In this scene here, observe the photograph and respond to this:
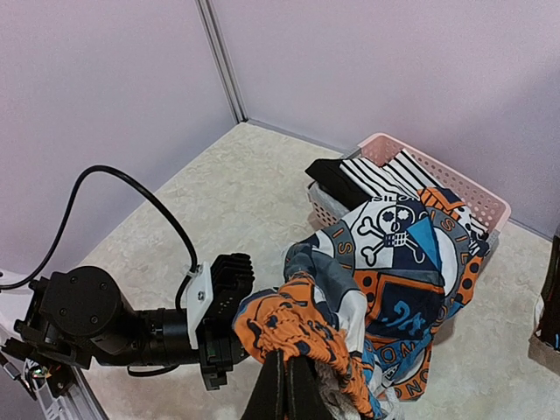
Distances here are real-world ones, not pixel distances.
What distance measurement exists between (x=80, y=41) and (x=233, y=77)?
1.388 feet

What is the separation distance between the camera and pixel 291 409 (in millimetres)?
62

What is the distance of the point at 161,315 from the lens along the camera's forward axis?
250 millimetres

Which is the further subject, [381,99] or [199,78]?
[199,78]

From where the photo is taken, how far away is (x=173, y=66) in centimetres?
64.8

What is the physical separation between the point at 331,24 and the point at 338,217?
35.3cm

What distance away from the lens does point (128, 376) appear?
1.309 feet

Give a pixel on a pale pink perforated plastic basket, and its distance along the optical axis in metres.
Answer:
(477, 194), 0.428 metres

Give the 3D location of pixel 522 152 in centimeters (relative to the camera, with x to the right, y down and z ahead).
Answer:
(39.7, -9.2, 37.4)

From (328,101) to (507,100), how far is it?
1.211 ft

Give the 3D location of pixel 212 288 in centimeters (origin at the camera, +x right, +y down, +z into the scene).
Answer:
(-5.0, 5.7, 20.6)

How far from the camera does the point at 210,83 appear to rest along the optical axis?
0.755 meters

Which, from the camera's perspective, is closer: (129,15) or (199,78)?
(129,15)

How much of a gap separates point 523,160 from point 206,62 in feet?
2.476

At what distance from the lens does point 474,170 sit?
469 millimetres

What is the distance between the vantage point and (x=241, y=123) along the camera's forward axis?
32.60 inches

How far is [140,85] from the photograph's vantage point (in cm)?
60.2

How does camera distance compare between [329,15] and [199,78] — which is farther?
[199,78]
